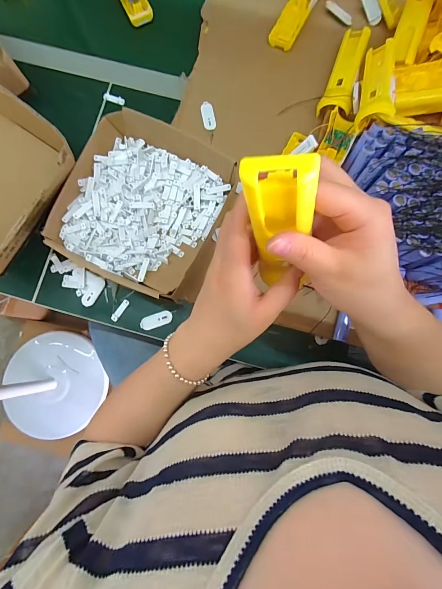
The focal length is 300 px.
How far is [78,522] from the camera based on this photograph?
229 mm

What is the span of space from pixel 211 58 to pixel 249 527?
65.2 centimetres

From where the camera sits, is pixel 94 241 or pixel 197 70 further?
pixel 197 70

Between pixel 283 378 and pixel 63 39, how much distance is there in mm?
907

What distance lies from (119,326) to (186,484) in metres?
0.302

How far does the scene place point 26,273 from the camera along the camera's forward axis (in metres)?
0.475

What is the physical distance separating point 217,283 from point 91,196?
0.308m

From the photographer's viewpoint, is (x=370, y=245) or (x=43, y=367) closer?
(x=370, y=245)

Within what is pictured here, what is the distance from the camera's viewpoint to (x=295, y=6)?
51.4 cm

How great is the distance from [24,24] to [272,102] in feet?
2.037

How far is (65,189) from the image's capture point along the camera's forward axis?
0.438 meters

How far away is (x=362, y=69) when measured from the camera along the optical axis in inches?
18.41

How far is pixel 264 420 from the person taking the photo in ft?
0.823

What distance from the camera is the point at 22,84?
482 millimetres

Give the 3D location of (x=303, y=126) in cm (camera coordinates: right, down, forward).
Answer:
(13.7, -27.8, 49.4)

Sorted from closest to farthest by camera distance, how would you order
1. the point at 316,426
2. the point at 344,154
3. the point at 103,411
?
the point at 316,426 < the point at 103,411 < the point at 344,154

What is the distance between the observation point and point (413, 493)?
6.73 inches

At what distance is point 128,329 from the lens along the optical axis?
471 mm

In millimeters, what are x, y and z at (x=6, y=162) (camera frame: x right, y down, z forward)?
(-335, -207, 469)

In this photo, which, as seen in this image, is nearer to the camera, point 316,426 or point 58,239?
point 316,426

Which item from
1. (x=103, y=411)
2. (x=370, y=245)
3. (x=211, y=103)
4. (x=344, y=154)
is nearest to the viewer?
(x=370, y=245)

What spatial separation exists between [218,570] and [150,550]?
1.88 inches

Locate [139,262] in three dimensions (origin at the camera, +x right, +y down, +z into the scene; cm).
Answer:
(-12.4, -4.8, 45.6)
